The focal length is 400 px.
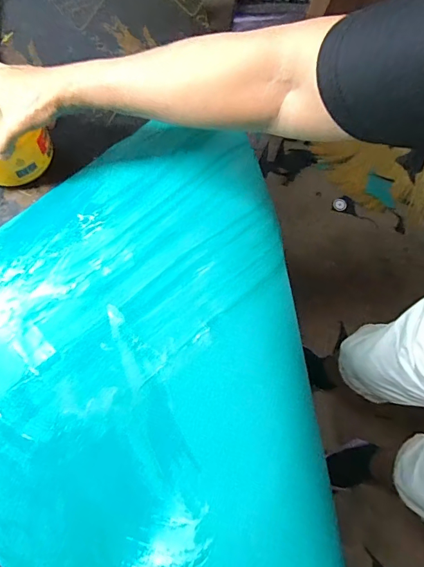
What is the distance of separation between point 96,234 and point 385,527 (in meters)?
1.14

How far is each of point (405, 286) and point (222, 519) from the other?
1.06m

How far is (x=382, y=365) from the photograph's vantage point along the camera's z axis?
70.2 centimetres

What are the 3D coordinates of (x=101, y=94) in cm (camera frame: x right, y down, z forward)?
(-10.4, -17.7, 35.3)

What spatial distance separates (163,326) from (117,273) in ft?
0.27

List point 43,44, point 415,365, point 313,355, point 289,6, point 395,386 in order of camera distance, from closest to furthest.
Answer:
point 43,44 < point 415,365 < point 395,386 < point 313,355 < point 289,6

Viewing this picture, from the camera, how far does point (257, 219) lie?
508 millimetres

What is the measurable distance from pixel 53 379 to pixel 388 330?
51.8 centimetres

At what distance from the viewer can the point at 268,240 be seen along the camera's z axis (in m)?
0.51

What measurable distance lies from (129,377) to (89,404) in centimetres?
5.0

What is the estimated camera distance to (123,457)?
0.42 meters

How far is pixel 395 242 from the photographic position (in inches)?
51.72

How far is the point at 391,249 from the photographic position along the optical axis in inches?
51.50

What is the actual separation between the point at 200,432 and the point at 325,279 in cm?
89.8

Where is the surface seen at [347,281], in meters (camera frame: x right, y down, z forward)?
(0.397, -0.010, 1.252)

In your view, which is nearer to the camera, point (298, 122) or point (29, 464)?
point (298, 122)

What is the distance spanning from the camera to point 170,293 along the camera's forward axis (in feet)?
1.51

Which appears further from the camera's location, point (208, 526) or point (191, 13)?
point (191, 13)

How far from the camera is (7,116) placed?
377 millimetres

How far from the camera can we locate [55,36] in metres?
0.54

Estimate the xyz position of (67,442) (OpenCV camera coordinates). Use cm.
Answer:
(-15.1, 16.3, 41.5)

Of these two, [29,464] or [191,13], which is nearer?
[29,464]

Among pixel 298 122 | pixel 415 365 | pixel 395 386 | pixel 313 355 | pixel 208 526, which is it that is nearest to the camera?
pixel 298 122
